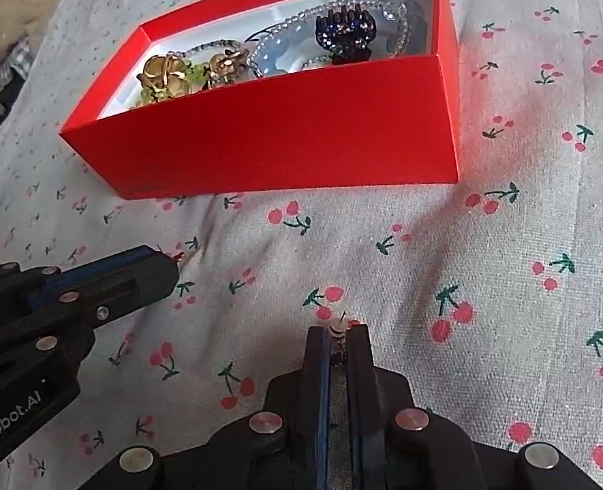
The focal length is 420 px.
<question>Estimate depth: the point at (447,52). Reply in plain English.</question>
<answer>It's 12.3 cm away.</answer>
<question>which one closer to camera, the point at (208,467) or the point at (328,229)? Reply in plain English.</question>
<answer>Looks like the point at (208,467).</answer>
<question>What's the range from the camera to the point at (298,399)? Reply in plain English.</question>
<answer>Its depth is about 8.9 cm.</answer>
